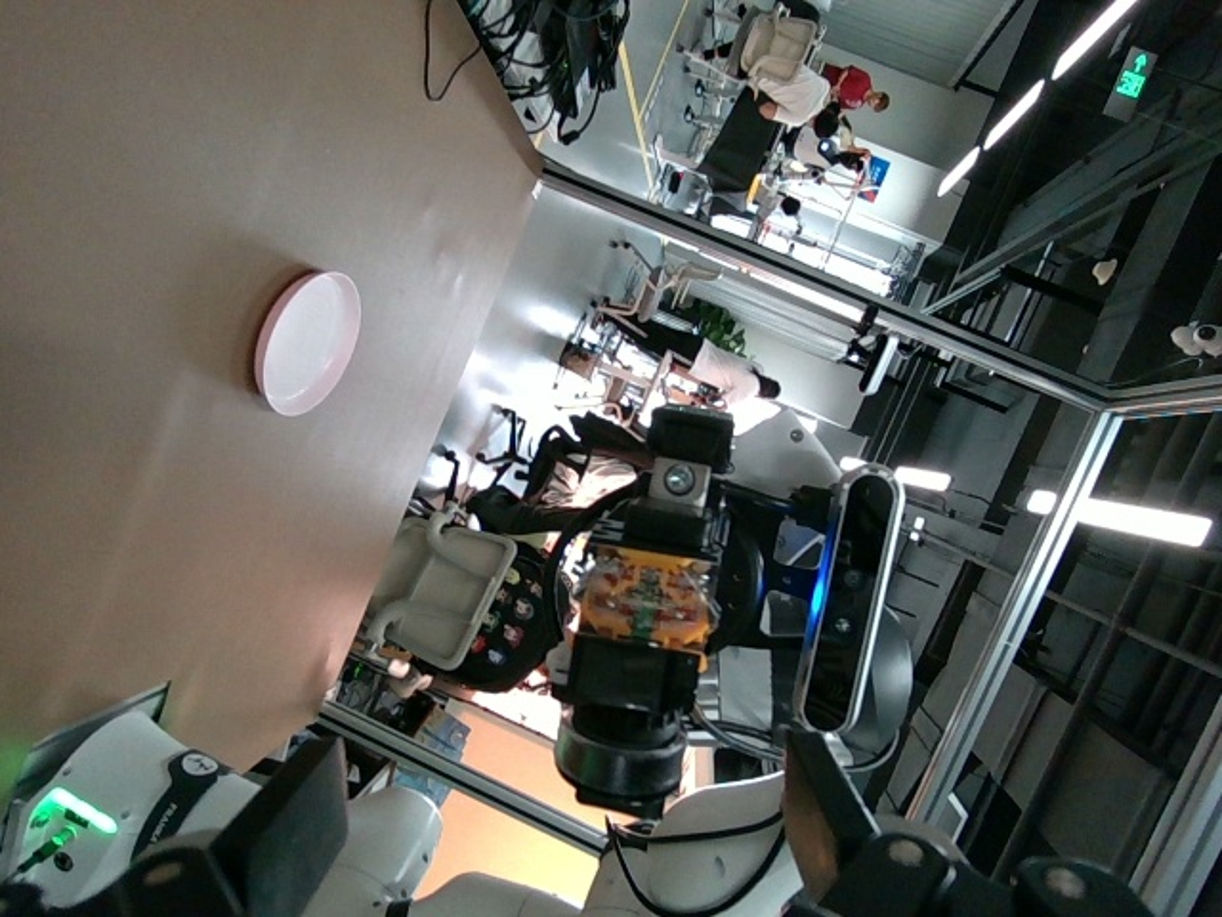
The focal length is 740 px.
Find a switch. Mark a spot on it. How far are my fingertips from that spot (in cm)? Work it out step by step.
Where the fingertips would meet: pixel (570, 746), depth ≈ 16.4 cm
Switch: pixel (648, 598), depth ≈ 32.8 cm
Ahead = object depth − fingertip depth = 32.8 − 16.4 = 16.4 cm
Right of the fingertips ≈ 2.4 cm
Down from the fingertips ≈ -0.4 cm
Straight-line distance = √(ahead² + right² + down²) = √(16.4² + 2.4² + (-0.4)²) = 16.6 cm
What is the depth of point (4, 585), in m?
0.622
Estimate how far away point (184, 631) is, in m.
0.915
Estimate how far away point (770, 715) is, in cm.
40.1
